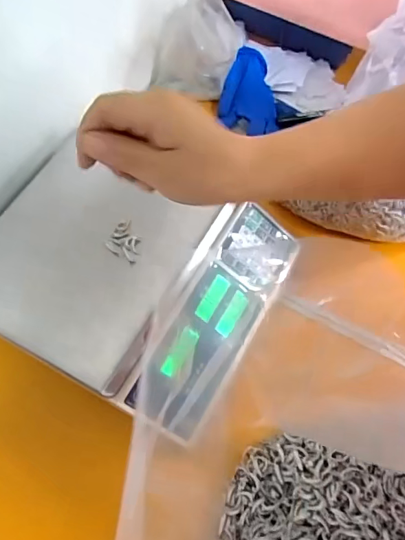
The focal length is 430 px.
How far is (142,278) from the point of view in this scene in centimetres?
47.5

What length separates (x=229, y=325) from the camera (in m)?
0.502

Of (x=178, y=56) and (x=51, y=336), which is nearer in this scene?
(x=51, y=336)

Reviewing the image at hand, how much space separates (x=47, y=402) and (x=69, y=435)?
47 millimetres

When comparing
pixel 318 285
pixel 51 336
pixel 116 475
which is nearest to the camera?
pixel 51 336

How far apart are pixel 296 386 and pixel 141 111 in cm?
34.3

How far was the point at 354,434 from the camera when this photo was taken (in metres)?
0.436

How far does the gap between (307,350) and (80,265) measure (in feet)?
0.927

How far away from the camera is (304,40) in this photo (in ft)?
2.341

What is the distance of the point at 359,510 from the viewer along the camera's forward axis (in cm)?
37.2

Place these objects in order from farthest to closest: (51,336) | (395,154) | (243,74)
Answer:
(243,74) > (51,336) > (395,154)

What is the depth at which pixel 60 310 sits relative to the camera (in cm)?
45.6

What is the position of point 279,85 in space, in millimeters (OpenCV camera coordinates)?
(124, -294, 709)

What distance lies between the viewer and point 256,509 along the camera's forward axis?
1.371 ft

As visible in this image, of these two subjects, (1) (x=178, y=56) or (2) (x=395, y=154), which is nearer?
(2) (x=395, y=154)

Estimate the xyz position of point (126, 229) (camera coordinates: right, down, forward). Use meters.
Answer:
(-0.084, -0.044, 0.491)

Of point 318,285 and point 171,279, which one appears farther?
point 318,285

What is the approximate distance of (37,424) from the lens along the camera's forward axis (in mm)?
504

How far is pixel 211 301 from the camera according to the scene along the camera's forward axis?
0.495 metres

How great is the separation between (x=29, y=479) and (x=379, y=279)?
50.4 cm

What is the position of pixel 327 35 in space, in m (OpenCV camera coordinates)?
(0.190, -0.352, 0.670)

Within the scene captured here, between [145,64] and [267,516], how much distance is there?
0.663m

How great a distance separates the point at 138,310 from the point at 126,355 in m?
0.049
